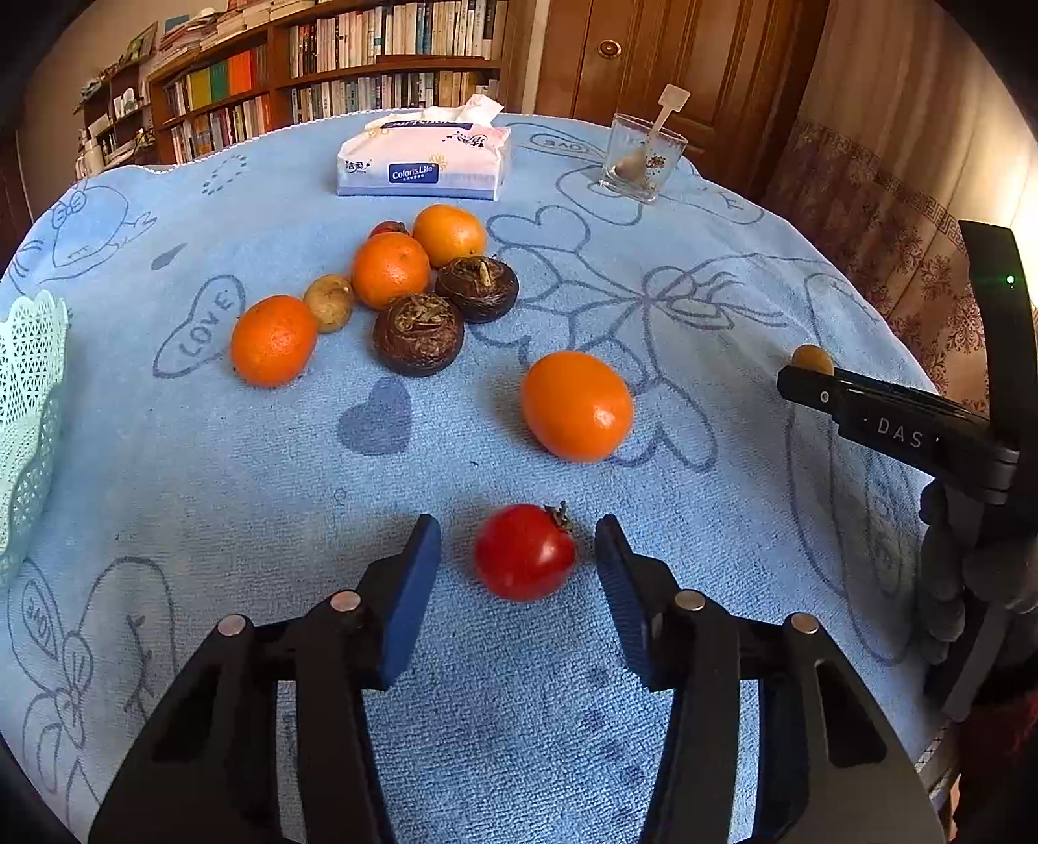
If this image were split down the middle into two tiles, which tile would hold the small tan fruit @ (x=329, y=297), left or right?
left
To check whether a tray fits between them, you run a ruler from the red tomato @ (x=524, y=546) toward the small tan fruit @ (x=329, y=297). Which way in the picture does it point, right or left?
left
Is the claim 'the small tan fruit @ (x=329, y=297) is nearer the camera than the red tomato @ (x=524, y=546)' false?
yes
If the small tan fruit @ (x=329, y=297) and the red tomato @ (x=524, y=546) were towed in a line straight toward the camera, would the red tomato @ (x=524, y=546) be in front?
yes
